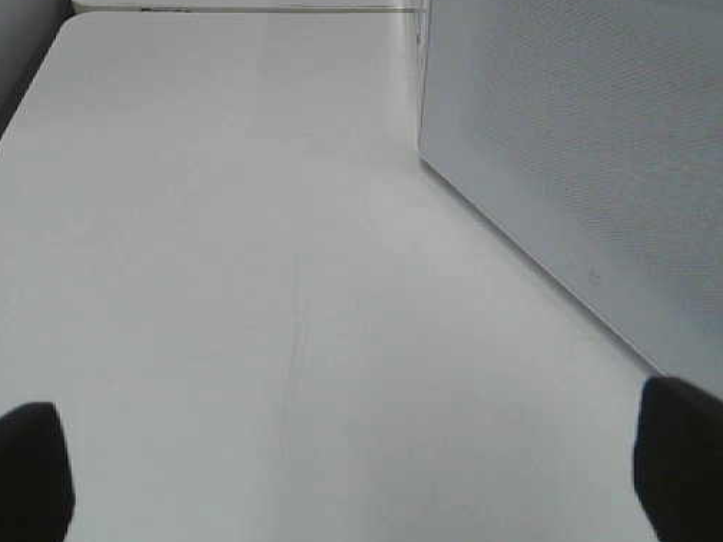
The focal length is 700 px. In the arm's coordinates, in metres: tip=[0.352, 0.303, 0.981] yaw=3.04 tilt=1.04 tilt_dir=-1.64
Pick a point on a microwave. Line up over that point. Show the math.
Microwave: at (616, 142)
Where the gripper would land: below the picture
Gap right in the picture ≈ 0.132 m
Gap up in the picture ≈ 0.230 m
Picture right, in the arm's axes = (cos(yaw), sin(yaw)) = (cos(3.04), sin(3.04)) = (-0.995, 0.101)
Picture up, in the arm's axes = (-sin(yaw), cos(yaw)) = (-0.101, -0.995)
Move = gap right · picture right + gap up · picture up = 0.132 · (-0.995, 0.101) + 0.230 · (-0.101, -0.995) = (-0.155, -0.216) m
Target = tip + move = (0.352, 0.303) + (-0.155, -0.216) = (0.197, 0.087) m
Length of the move = √((-0.155)² + (-0.216)²) = 0.266 m
Lined up before the move (within 0.02 m)? 0.266 ≥ 0.02, so no
